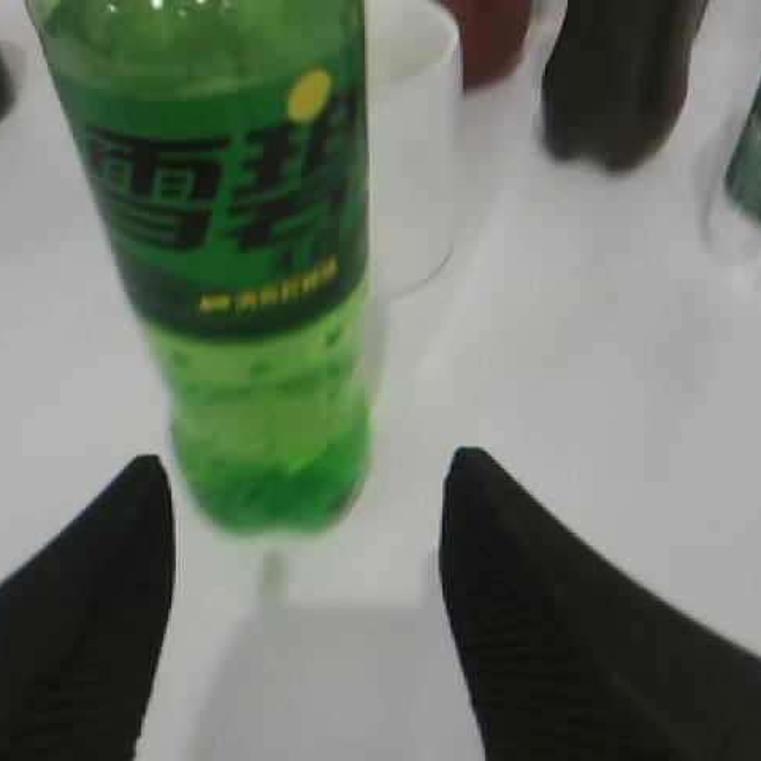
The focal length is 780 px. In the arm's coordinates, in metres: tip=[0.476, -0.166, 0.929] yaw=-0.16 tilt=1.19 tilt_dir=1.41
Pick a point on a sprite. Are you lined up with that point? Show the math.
Sprite: pixel (216, 111)
Going straight down, the gripper lands at: (311, 732)
Offset right in the image ≈ -0.014 m
Offset up in the image ≈ 0.047 m
Image right, in the arm's axes = (cos(yaw), sin(yaw)) = (cos(-0.16), sin(-0.16)) = (0.987, -0.159)
Image up, in the arm's axes = (-sin(yaw), cos(yaw)) = (0.159, 0.987)
Move = offset right · image right + offset up · image up = -0.014 · (0.987, -0.159) + 0.047 · (0.159, 0.987) = (-0.006, 0.049) m
Goal = tip + move = (0.476, -0.166) + (-0.006, 0.049) = (0.470, -0.117) m
Length of the move = √((-0.006)² + 0.049²) = 0.049 m
Lined up (within 0.02 m)? 0.049 ≥ 0.02, so no
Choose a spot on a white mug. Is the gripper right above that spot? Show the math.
White mug: pixel (414, 51)
Going straight down, the gripper lands at: (311, 732)
Offset right in the image ≈ 0.042 m
Offset up in the image ≈ 0.209 m
Image right, in the arm's axes = (cos(yaw), sin(yaw)) = (cos(-0.16), sin(-0.16)) = (0.987, -0.159)
Image up, in the arm's axes = (-sin(yaw), cos(yaw)) = (0.159, 0.987)
Move = offset right · image right + offset up · image up = 0.042 · (0.987, -0.159) + 0.209 · (0.159, 0.987) = (0.075, 0.200) m
Goal = tip + move = (0.476, -0.166) + (0.075, 0.200) = (0.551, 0.034) m
Length of the move = √(0.075² + 0.200²) = 0.214 m
Lined up (within 0.02 m)? 0.214 ≥ 0.02, so no
